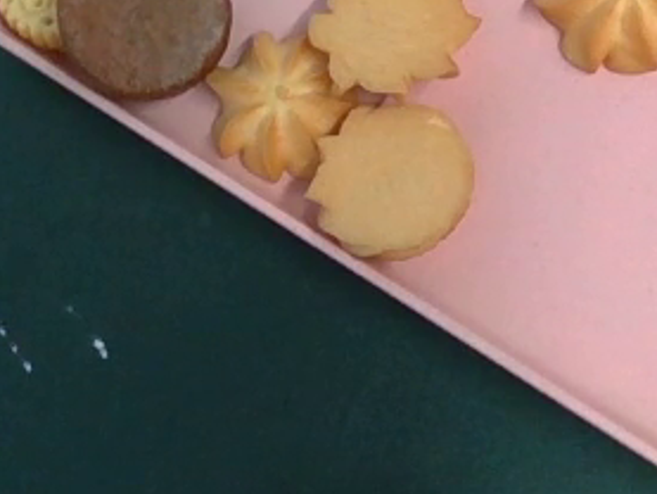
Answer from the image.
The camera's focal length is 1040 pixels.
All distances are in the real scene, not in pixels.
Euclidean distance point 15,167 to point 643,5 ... 175mm
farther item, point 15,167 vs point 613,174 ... Point 15,167
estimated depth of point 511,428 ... 247mm
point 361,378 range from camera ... 259mm
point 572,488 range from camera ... 241mm
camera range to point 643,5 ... 250mm
